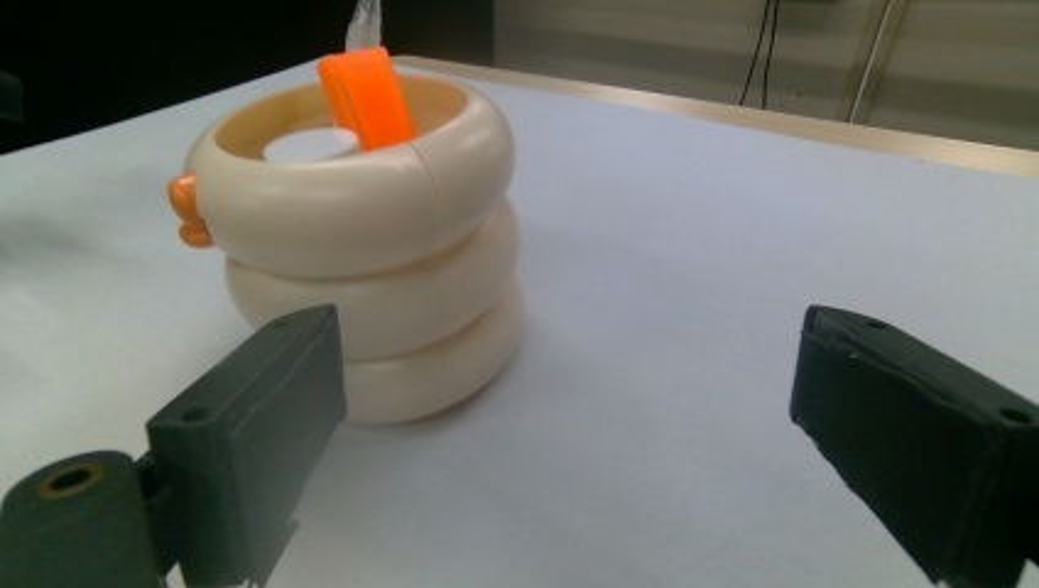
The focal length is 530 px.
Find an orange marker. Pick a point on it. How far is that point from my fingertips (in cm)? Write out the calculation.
Where the fingertips would meet: pixel (560, 324), depth: about 11.2 cm
Orange marker: pixel (358, 77), depth: about 17.1 cm
Forward = object depth - fingertip depth = 17.1 - 11.2 = 5.9 cm
Right of the fingertips: about -6.0 cm
Down from the fingertips: about -7.6 cm
Straight-line distance = sqrt(forward^2 + right^2 + down^2) = sqrt(5.9^2 + (-6.0)^2 + (-7.6)^2) = 11.3 cm
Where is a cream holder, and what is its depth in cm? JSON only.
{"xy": [376, 231], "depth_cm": 13.8}
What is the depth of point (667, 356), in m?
0.210
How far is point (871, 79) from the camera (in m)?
1.226
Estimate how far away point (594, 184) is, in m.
0.326
